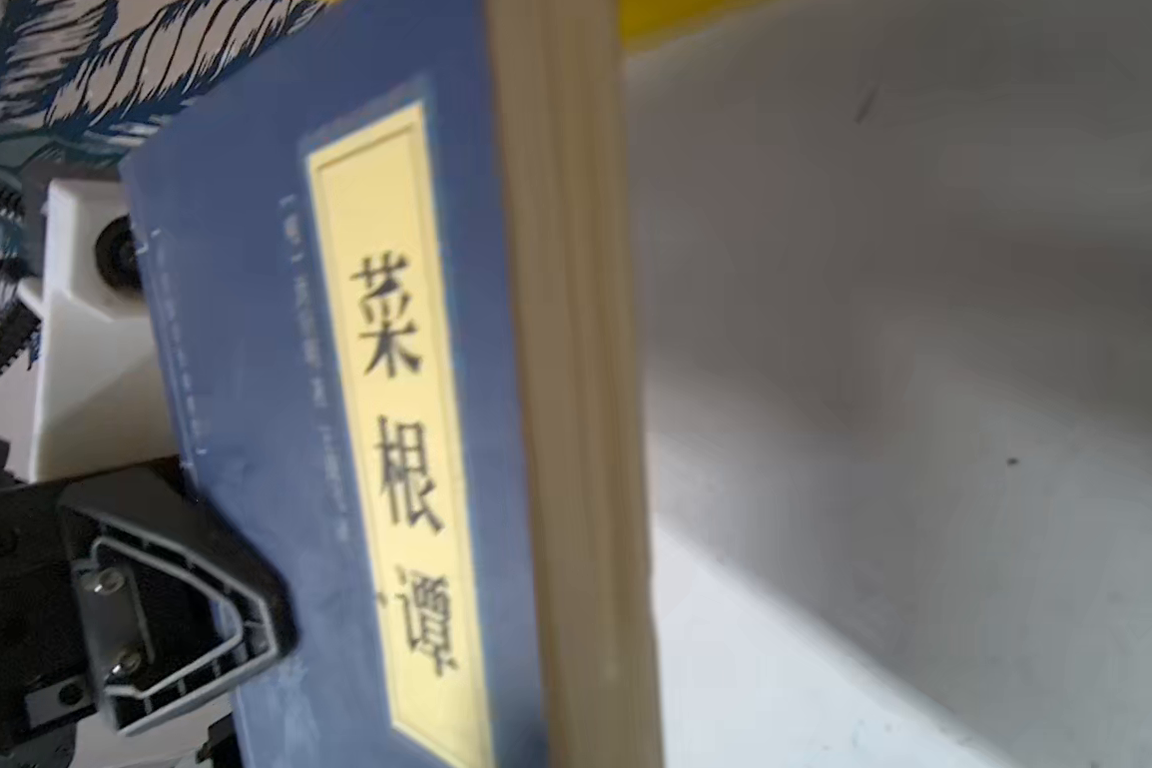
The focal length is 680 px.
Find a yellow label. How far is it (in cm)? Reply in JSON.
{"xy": [367, 171], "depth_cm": 9.1}
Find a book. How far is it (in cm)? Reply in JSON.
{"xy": [380, 229], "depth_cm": 9.2}
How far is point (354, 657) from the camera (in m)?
0.125
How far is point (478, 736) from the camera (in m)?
0.099
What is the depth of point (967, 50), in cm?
15.9
